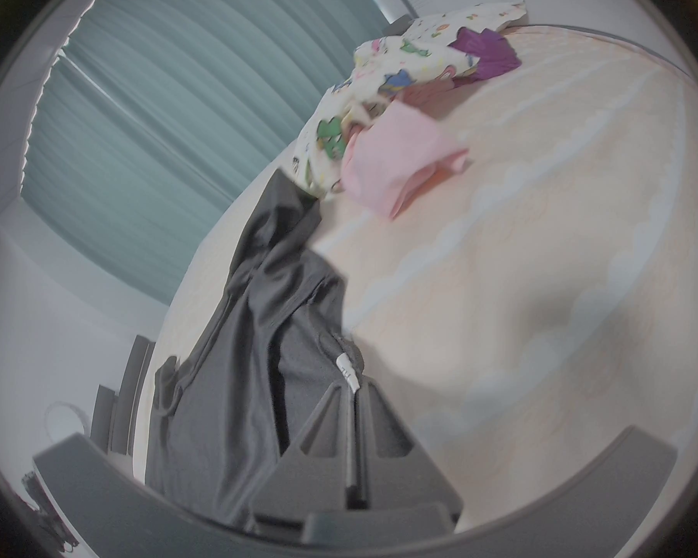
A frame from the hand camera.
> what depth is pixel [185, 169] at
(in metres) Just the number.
1.093
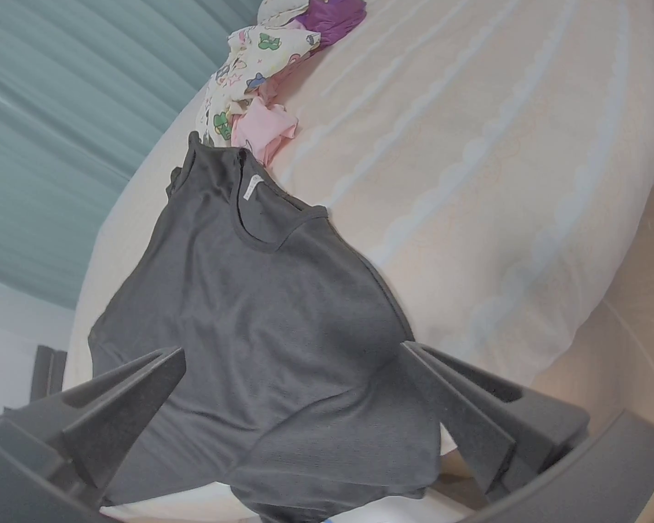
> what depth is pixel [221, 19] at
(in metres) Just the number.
0.893
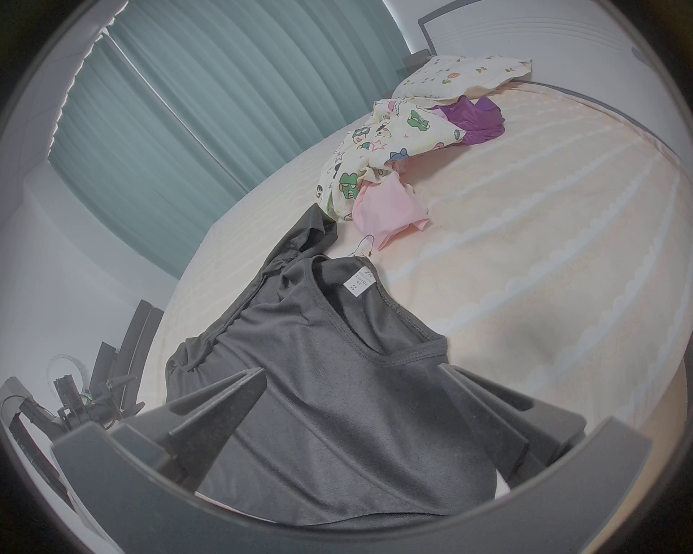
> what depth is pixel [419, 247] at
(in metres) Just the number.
0.208
